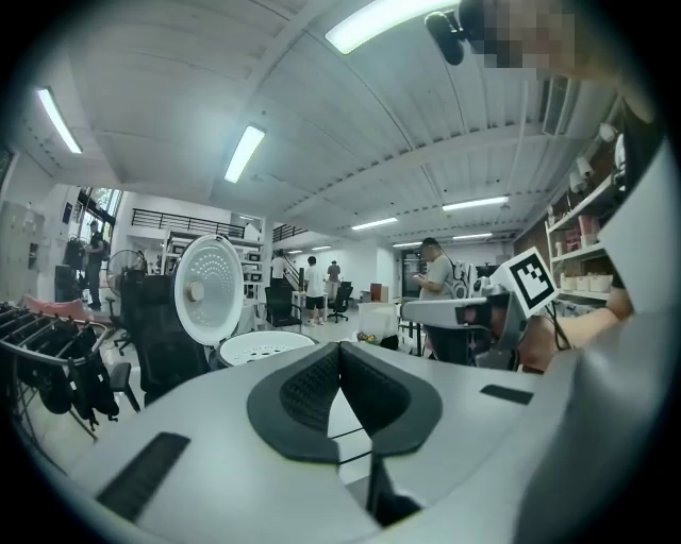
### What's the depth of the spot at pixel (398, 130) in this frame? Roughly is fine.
The spot at pixel (398, 130) sits about 146 cm away.

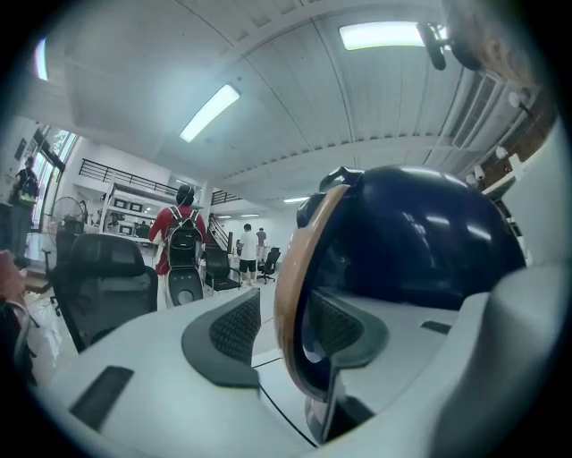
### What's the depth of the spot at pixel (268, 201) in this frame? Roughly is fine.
The spot at pixel (268, 201) sits about 499 cm away.

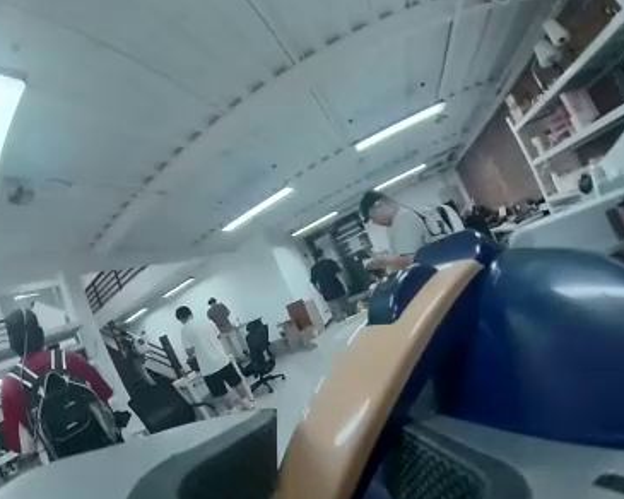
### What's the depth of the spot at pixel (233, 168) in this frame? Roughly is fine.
The spot at pixel (233, 168) sits about 305 cm away.

